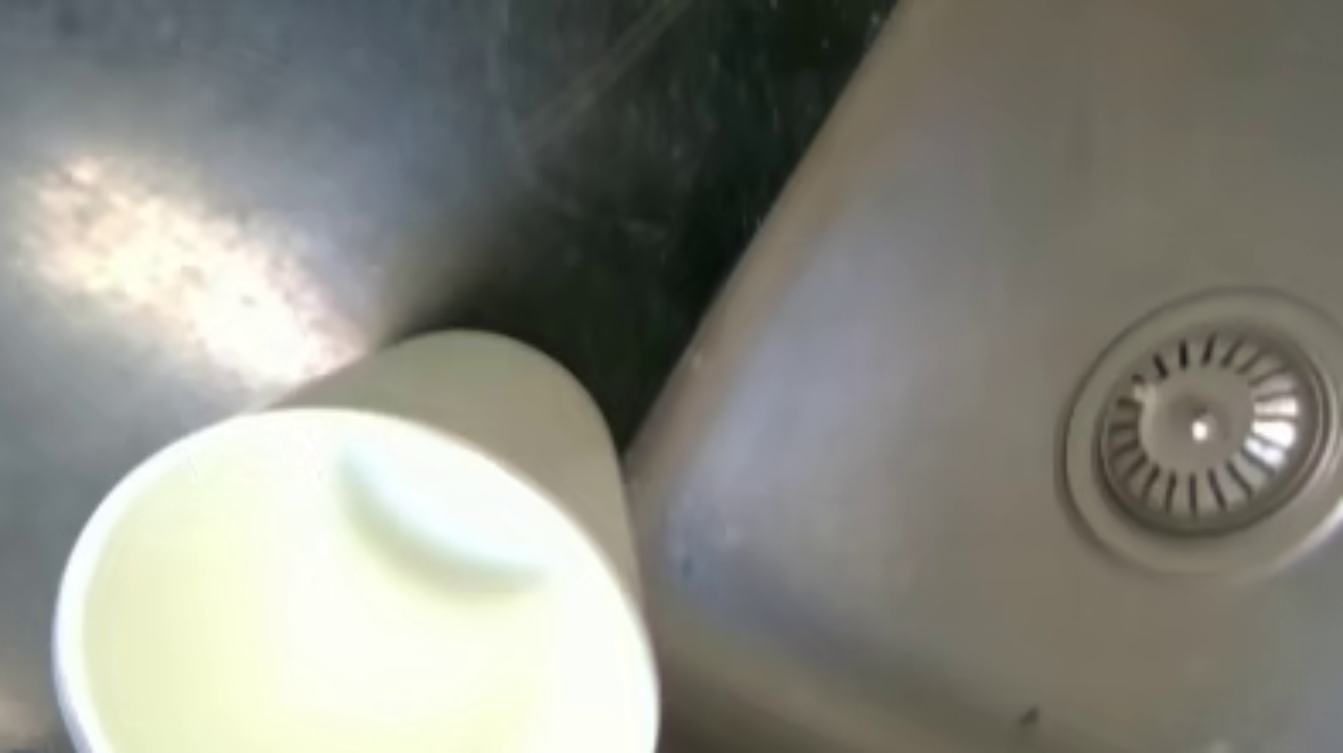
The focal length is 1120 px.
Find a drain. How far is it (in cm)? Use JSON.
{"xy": [1225, 431], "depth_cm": 21.9}
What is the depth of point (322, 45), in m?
0.192
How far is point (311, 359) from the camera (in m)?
0.214
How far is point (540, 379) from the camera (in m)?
0.189
